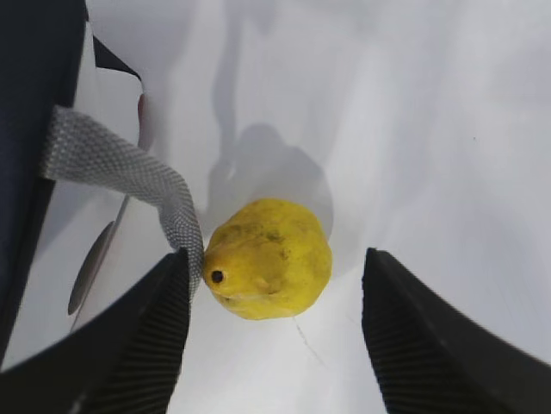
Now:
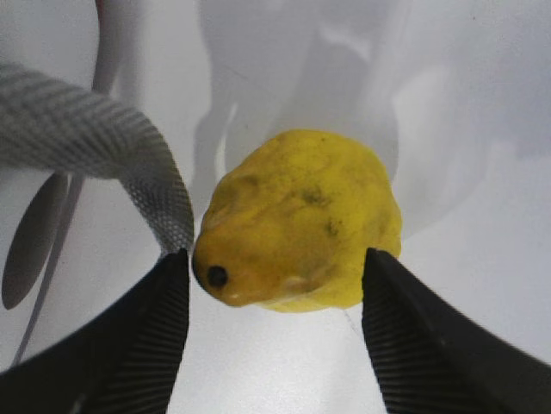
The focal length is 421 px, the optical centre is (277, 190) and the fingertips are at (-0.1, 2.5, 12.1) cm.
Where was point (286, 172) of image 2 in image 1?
[257, 223]
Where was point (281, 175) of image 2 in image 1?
[254, 224]
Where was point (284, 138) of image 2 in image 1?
[257, 203]
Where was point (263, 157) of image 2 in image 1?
[243, 214]
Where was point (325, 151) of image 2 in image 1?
[281, 211]
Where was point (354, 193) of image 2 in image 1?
[298, 235]
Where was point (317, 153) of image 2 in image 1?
[276, 212]
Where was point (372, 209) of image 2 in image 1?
[309, 245]
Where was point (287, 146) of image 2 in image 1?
[258, 208]
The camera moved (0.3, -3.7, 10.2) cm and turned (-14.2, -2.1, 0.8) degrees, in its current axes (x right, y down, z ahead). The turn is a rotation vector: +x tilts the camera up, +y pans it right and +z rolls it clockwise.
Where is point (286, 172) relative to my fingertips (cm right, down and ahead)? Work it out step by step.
Match in image 1: (257, 223)
Lens distortion: small
Corrected for the turn = (257, 223) rotated by (14.2, 2.1, -0.8) degrees = (272, 118)
Disparity in y = 118 - 172 = -54 px
Pixels from centre = 118 - 190 = -72 px
Depth = (focal length × move down - pixels from centre × move ahead) / disparity = (421 × (-3.7) - (-72) × 10.2) / (-54) = (-1557.7 - (-734.4)) / (-54) = -823.3 / (-54) = 15.2 cm
Right of the camera = (x - centre x) × depth / focal length = (286 - 277) × 15.2 / 421 = 0.3 cm
Down from the camera = (y - centre y) × depth / focal length = (172 - 190) × 15.2 / 421 = -0.6 cm
From the fingertips = (right, down, depth) - fingertips = (0.3, -0.6, 15.2) - (-0.1, 2.5, 12.1) = (0.4, -3.1, 3.1) cm
Is that point where the fingertips would close? no
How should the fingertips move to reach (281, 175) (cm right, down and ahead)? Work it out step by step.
Match in image 1: (254, 224)
Lens distortion: small
Corrected for the turn = (254, 224) rotated by (14.2, 2.1, -0.8) degrees = (269, 119)
Disparity in y = 119 - 175 = -56 px
Pixels from centre = 119 - 190 = -71 px
Depth = (focal length × move down - pixels from centre × move ahead) / disparity = (421 × (-3.7) - (-71) × 10.2) / (-56) = (-1557.7 - (-724.2)) / (-56) = -833.5 / (-56) = 14.9 cm
Right of the camera = (x - centre x) × depth / focal length = (281 - 277) × 14.9 / 421 = 0.1 cm
Down from the camera = (y - centre y) × depth / focal length = (175 - 190) × 14.9 / 421 = -0.5 cm
From the fingertips = (right, down, depth) - fingertips = (0.1, -0.5, 14.9) - (-0.1, 2.5, 12.1) = (0.2, -3.0, 2.8) cm
Is that point where the fingertips would close? no
